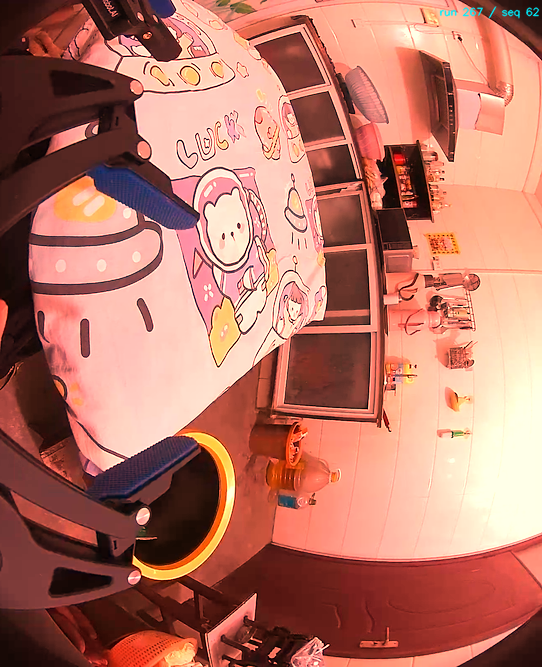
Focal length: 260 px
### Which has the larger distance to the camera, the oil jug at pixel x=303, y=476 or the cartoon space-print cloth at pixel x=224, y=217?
The oil jug

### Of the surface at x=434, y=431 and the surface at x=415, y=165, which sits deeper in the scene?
The surface at x=415, y=165

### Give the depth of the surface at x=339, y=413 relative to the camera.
1.29 m

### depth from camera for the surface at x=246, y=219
0.40 m

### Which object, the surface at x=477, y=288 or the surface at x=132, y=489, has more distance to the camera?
The surface at x=477, y=288

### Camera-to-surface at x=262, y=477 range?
1.58 m

